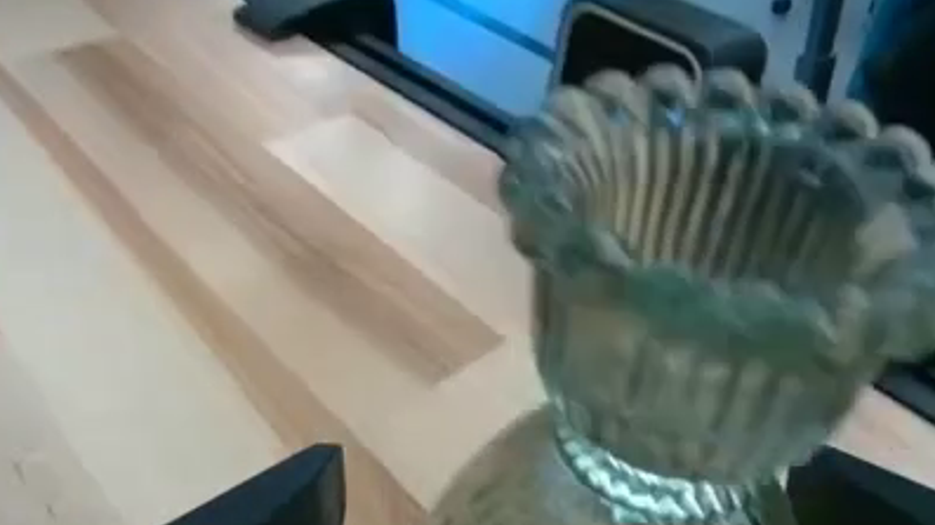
Aligning with the holder at pixel 688,391. Lateral correction? Vertical correction?

About 0.2 in to the right and 1.2 in up.

